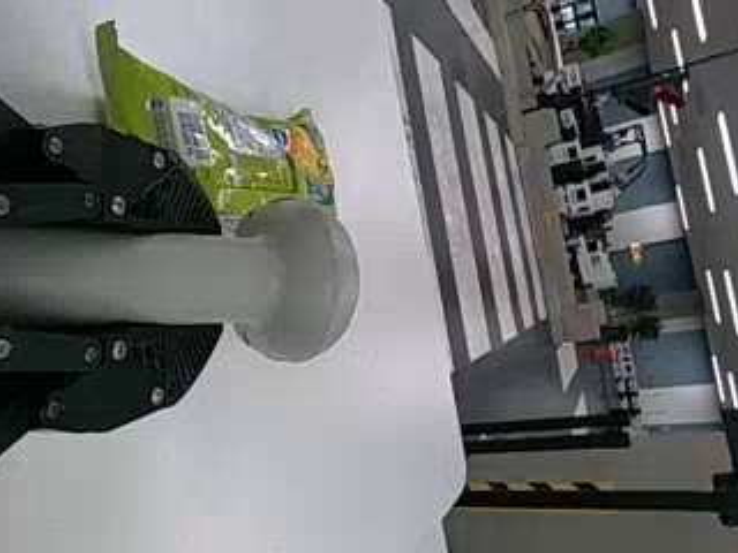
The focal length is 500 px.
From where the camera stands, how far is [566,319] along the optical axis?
21.150 feet

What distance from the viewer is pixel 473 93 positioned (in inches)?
188.62

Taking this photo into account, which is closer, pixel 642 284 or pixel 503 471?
pixel 503 471

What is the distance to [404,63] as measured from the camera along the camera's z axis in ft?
10.36

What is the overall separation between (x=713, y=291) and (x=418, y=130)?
34.317 ft

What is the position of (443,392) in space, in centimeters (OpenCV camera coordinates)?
(10.5, 16.3, 70.0)

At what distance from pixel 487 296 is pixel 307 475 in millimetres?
3655

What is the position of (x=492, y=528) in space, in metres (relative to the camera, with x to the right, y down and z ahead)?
(0.570, 1.166, 2.293)

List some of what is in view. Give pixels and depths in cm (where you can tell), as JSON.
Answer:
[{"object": "green bag", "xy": [215, 139], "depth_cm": 30.8}, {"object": "scanner", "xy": [300, 282]}]

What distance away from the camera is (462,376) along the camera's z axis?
3063mm

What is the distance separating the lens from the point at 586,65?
523.52 inches

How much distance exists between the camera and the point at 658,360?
13219 mm

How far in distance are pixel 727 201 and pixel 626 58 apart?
668.7cm

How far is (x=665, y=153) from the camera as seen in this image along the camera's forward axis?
12566mm

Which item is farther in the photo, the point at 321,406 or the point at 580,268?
the point at 580,268

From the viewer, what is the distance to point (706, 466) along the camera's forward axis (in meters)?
2.17

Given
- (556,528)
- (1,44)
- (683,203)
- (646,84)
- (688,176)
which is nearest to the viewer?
(1,44)

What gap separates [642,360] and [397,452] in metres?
14.93
